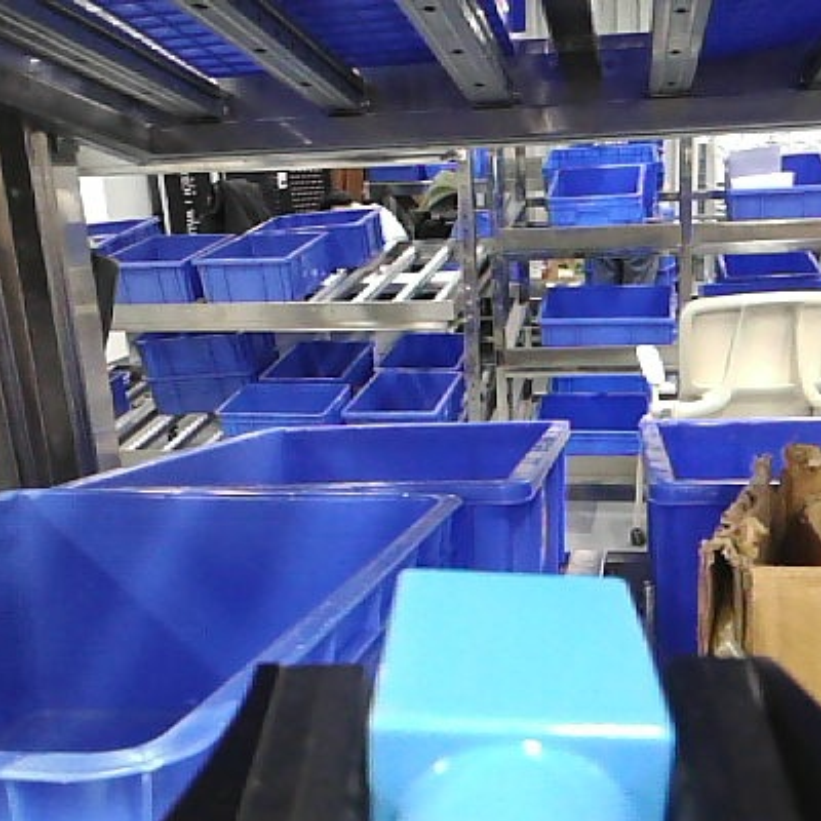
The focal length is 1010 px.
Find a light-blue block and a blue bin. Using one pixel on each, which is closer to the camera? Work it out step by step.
Light-blue block: at (520, 750), depth ≈ 9.6 cm
Blue bin: at (64, 682), depth ≈ 69.7 cm
Compare the depths: 9.6 < 69.7
Closer to the camera: light-blue block
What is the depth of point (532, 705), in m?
0.10
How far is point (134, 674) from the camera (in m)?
0.70
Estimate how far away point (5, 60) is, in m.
0.78
